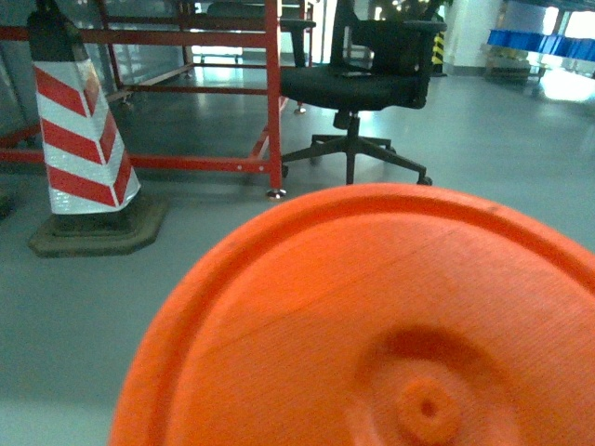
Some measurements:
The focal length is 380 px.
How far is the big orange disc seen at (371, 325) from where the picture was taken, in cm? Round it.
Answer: Depth: 9 cm.
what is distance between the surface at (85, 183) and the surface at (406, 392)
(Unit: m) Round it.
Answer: 1.21 m or so.
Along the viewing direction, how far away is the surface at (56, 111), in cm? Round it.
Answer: That's 100 cm.
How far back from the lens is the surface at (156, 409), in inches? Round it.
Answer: The camera is 3 in from the surface at (156, 409).
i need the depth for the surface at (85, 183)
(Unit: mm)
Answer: That's 1082 mm.
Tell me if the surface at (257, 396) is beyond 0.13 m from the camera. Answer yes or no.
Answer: No
